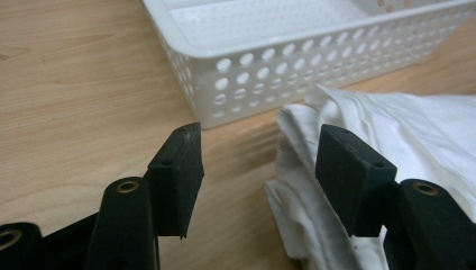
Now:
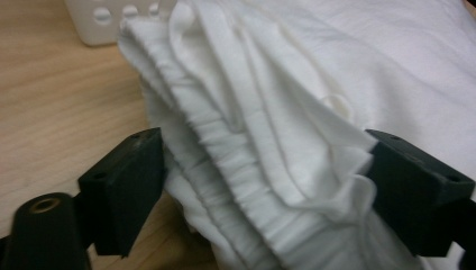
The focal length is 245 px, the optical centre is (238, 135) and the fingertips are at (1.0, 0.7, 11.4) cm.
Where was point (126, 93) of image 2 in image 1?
[235, 168]
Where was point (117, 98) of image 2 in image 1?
[229, 172]
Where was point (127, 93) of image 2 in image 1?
[235, 168]
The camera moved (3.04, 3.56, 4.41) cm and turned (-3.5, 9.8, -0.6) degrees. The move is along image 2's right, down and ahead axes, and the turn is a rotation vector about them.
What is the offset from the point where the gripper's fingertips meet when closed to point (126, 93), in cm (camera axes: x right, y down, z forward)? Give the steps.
Match in image 1: (235, 168)
Lens distortion: small
Corrected for the turn = (235, 168) rotated by (3.5, -9.8, 0.6) degrees = (192, 153)
Shift in x = 192 - 126 = 66 px
Pixels from centre = 192 - 238 = -46 px
Depth = (focal length * move right - pixels from centre * move ahead) / shift = (245 * 3.04 - (-46) * 4.41) / 66 = (744.8 - (-202.86)) / 66 = 947.66 / 66 = 14.4 cm
Right of the camera = (x - centre x) * depth / focal length = (126 - 238) * 14.4 / 245 = -6.6 cm
Down from the camera = (y - centre y) * depth / focal length = (93 - 135) * 14.4 / 245 = -2.5 cm
Offset = (right, down, depth) - fingertips = (-6.6, -2.5, 14.4) - (1.0, 0.7, 11.4) = (-7.6, -3.2, 3.0) cm
Is that point where the fingertips would close? no
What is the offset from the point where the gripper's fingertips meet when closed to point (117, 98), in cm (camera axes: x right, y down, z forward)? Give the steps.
Match in image 1: (229, 172)
Lens distortion: small
Corrected for the turn = (229, 172) rotated by (3.5, -9.8, 0.6) degrees = (186, 157)
Shift in x = 186 - 117 = 69 px
Pixels from centre = 186 - 238 = -52 px
Depth = (focal length * move right - pixels from centre * move ahead) / shift = (245 * 3.04 - (-52) * 4.41) / 69 = (744.8 - (-229.32)) / 69 = 974.12 / 69 = 14.1 cm
Right of the camera = (x - centre x) * depth / focal length = (117 - 238) * 14.1 / 245 = -7.0 cm
Down from the camera = (y - centre y) * depth / focal length = (98 - 135) * 14.1 / 245 = -2.1 cm
Offset = (right, down, depth) - fingertips = (-7.0, -2.1, 14.1) - (1.0, 0.7, 11.4) = (-8.0, -2.8, 2.7) cm
Is that point where the fingertips would close? no
